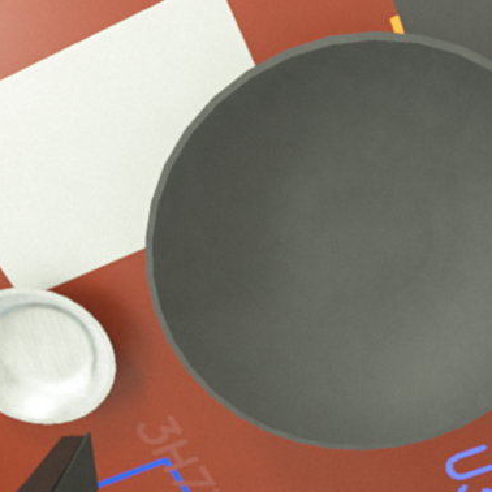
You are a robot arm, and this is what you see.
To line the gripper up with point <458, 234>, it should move 78 millimeters to the right and 2 millimeters up.
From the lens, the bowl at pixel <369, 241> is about 272 millimeters away.
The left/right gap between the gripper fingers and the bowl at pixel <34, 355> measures 150 millimeters to the left.
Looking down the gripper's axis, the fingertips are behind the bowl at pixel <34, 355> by 168 millimeters.
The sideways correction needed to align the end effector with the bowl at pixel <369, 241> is 32 millimeters to the right.
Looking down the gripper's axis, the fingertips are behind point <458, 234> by 159 millimeters.
